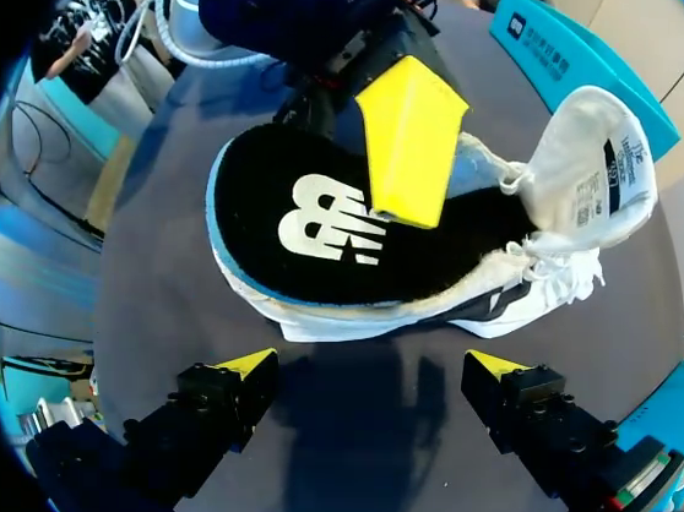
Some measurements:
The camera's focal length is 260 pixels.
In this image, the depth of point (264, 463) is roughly 16 cm.
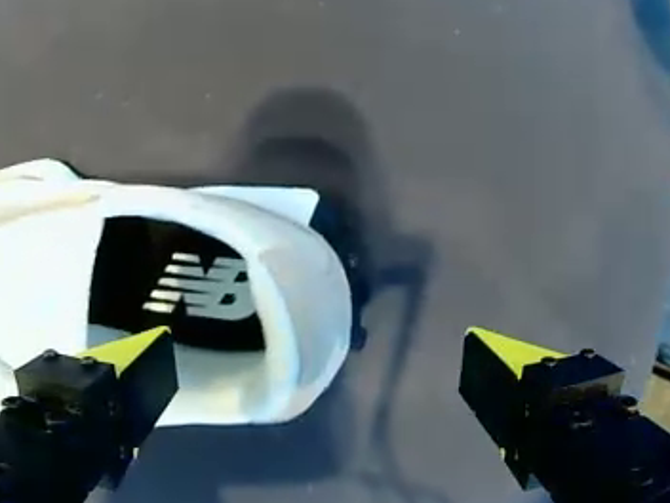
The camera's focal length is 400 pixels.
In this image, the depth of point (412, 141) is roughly 21 cm.
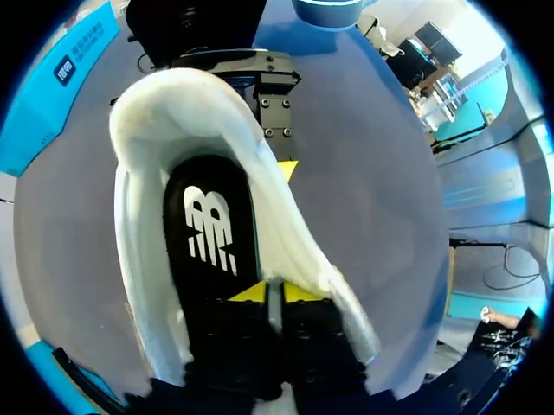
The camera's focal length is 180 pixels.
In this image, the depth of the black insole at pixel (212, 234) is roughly 11 cm.
